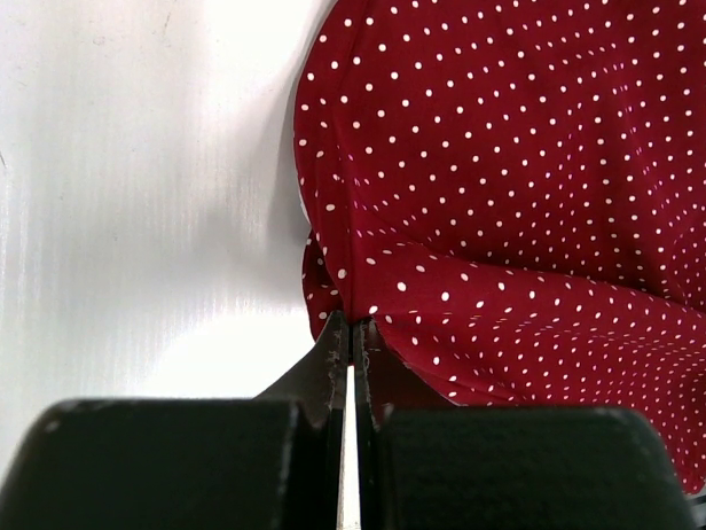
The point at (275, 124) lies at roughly 20.2 cm from the camera.
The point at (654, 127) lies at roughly 25.8 cm from the camera.
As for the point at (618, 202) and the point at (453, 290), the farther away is the point at (618, 202).
